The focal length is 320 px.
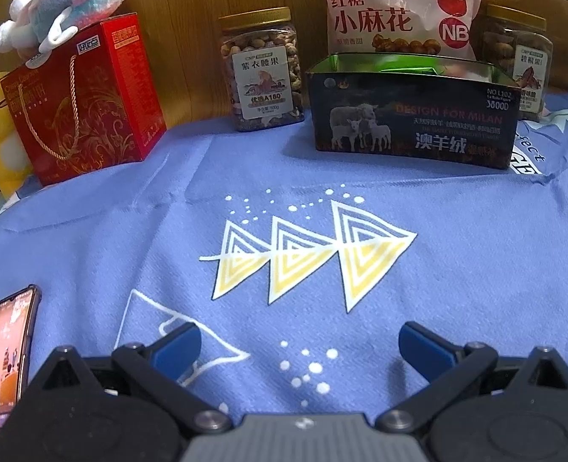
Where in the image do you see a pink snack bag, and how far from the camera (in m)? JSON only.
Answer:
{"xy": [397, 7], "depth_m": 0.295}

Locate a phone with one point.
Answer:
(3, 375)

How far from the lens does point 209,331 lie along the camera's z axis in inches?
6.67

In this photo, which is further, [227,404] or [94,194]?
[94,194]

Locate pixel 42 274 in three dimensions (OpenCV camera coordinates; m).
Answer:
(-0.226, 0.036, 0.229)

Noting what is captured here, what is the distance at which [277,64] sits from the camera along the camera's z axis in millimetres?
336

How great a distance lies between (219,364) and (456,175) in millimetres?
243

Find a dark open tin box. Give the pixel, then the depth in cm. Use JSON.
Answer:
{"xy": [412, 122], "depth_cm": 26.1}

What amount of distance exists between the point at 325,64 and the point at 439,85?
0.480 feet

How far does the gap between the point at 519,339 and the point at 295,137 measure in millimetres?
297

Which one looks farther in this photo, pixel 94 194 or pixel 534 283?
pixel 94 194

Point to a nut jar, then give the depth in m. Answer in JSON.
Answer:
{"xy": [259, 68], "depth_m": 0.338}

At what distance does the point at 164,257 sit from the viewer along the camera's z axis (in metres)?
0.217

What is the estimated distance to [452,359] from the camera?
8.5 cm

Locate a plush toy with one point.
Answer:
(63,2)

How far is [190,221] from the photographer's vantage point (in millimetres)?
247

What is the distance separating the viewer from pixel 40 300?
0.204 metres

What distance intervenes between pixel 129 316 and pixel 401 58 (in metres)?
0.388

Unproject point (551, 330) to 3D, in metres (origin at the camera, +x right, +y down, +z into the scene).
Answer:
(0.157, 0.056, 0.129)

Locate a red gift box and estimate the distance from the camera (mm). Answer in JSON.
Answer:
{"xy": [84, 100], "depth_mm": 314}

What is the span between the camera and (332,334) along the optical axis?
16.1cm

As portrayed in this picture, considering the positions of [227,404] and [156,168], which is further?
[156,168]

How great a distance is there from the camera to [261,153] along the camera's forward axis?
0.322m
